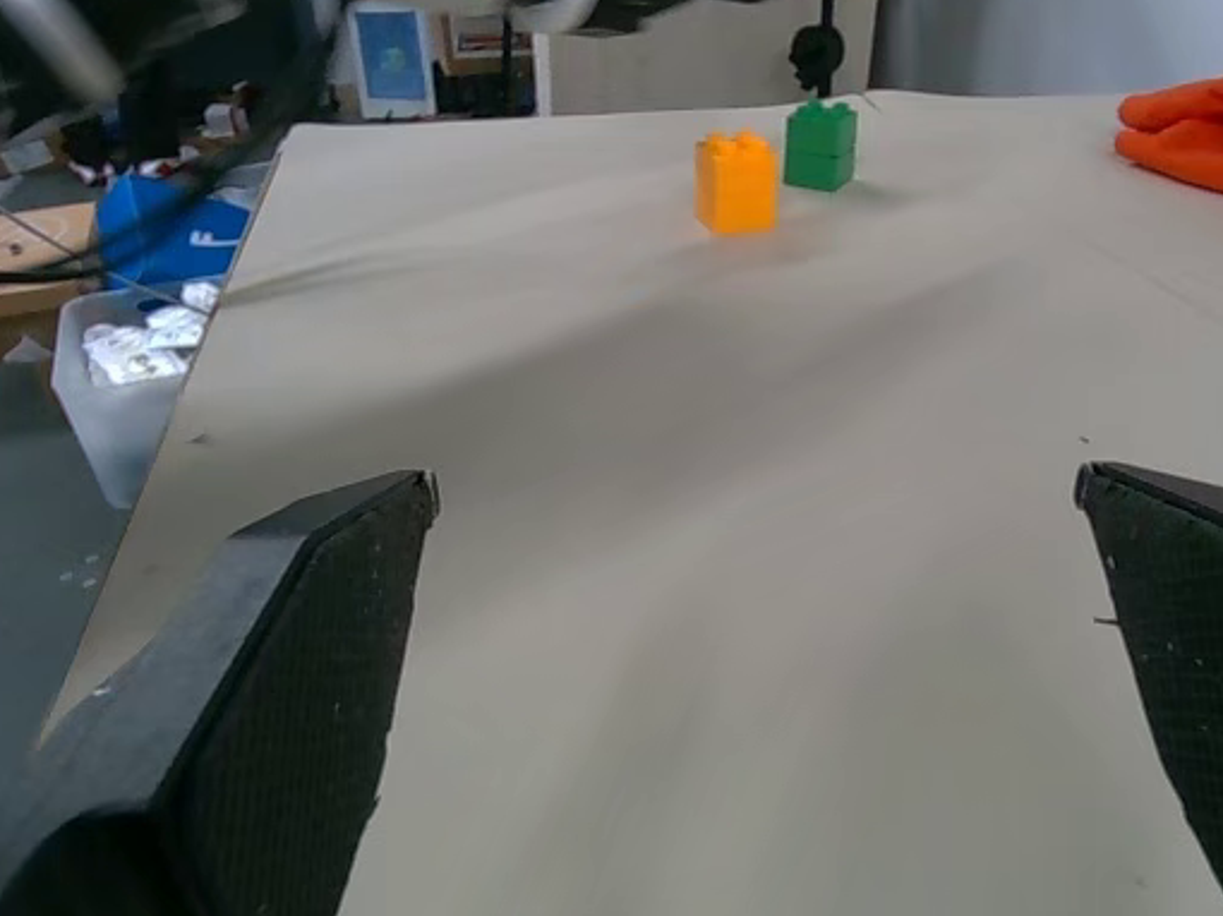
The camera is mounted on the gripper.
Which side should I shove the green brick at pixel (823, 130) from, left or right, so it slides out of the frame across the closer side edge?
left
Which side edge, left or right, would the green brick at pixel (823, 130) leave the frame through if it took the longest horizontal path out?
left
